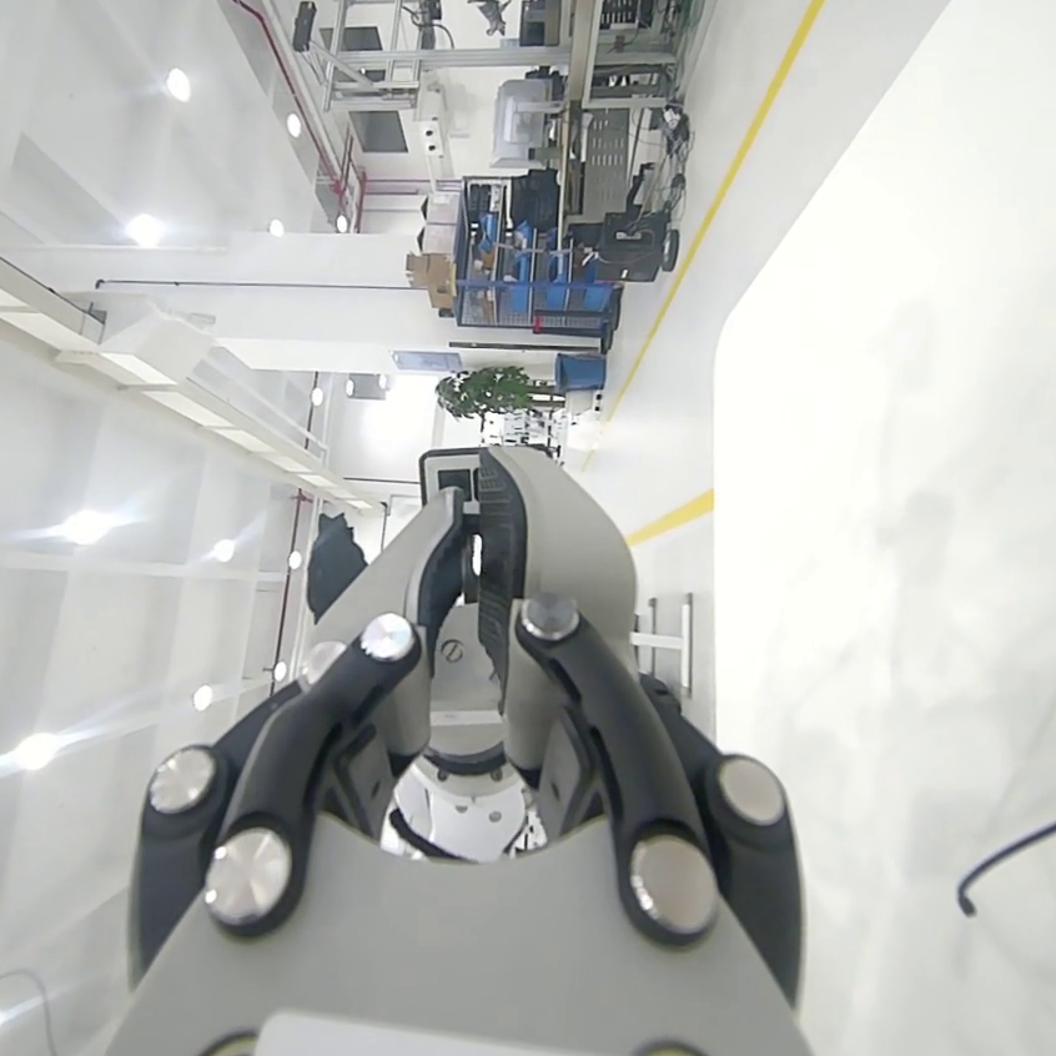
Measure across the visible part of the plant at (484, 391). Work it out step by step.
Actual size ≈ 105.4 cm
Opposite edges: (438, 399), (532, 384)
Size in the image = √((532 − 438)² + (399 − 384)²) = 95 px
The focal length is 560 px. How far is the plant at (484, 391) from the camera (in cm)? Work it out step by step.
Depth = focal length × actual size ÷ size in the image = 560 × 105.4 ÷ 95 = 621.3 cm
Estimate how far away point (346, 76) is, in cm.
387.9
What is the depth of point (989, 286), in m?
0.251
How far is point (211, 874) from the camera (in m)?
0.058
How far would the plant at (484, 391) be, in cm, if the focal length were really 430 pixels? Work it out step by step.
Depth = focal length × actual size ÷ size in the image = 430 × 105.4 ÷ 95 = 477.1 cm
